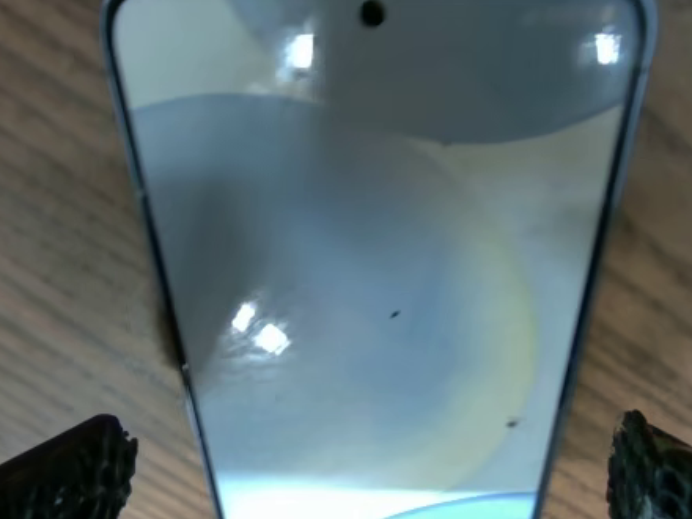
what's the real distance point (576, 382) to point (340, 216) Straight line: 65mm.
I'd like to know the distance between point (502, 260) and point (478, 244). Just about 5mm.
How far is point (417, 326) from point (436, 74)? I'd say 43mm.
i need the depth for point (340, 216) Somewhere near 82mm.
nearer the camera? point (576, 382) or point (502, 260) It's point (502, 260).
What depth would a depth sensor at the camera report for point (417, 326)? Looks like 91mm.
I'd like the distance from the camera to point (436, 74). 71mm from the camera.
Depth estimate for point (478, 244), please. Approximately 83mm.
